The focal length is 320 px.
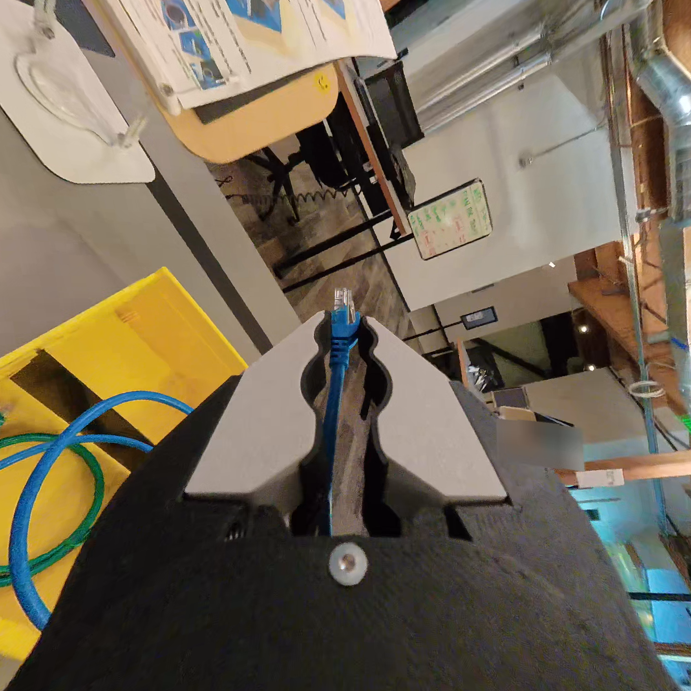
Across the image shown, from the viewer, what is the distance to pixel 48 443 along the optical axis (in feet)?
0.902

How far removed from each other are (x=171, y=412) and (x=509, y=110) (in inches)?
185.85

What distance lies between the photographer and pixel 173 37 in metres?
0.348

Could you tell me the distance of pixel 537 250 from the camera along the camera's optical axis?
431.6 centimetres

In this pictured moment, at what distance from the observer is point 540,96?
11.510 ft

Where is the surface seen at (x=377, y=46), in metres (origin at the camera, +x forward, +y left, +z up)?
(0.506, -0.051, 0.473)

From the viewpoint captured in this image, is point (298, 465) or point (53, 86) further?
point (53, 86)

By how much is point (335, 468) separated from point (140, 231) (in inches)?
70.70

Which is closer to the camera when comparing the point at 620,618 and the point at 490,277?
the point at 620,618

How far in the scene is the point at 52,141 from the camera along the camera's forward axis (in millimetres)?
391

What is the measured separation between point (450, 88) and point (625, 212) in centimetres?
247.6

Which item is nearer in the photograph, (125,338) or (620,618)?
(620,618)

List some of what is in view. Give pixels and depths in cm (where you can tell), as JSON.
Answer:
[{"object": "blue cord", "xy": [338, 362]}, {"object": "yellow bin", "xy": [104, 337], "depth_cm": 37.8}]

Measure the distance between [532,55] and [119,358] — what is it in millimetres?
4786

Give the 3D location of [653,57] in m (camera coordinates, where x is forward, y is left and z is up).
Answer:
(2.385, -2.316, 2.155)

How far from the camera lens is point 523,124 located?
3.663 m

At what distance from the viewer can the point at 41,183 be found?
370 millimetres

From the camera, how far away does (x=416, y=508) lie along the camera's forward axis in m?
0.067
